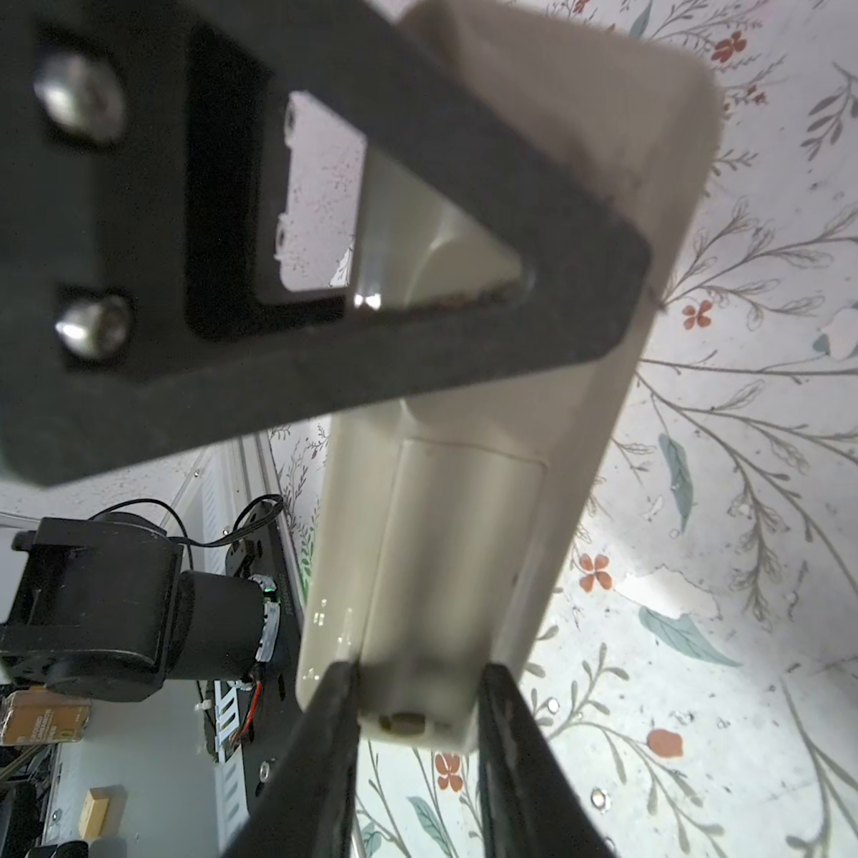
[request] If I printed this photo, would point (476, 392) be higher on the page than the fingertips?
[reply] Yes.
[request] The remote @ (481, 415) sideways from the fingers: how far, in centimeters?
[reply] Right 1 centimeter.
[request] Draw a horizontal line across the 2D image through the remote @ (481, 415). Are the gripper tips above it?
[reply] No.
